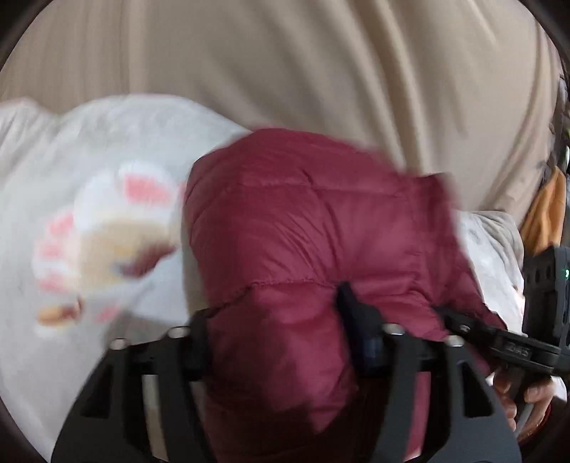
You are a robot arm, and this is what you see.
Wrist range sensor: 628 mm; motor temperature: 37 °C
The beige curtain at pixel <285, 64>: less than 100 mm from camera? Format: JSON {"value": false}
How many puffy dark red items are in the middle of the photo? There is one puffy dark red item.
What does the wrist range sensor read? 628 mm
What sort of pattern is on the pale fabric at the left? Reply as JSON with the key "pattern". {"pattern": "floral"}
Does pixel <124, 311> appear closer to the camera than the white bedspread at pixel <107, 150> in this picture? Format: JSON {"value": true}
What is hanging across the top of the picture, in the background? A beige curtain
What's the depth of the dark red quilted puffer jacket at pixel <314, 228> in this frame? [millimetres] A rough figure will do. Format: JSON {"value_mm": 108}
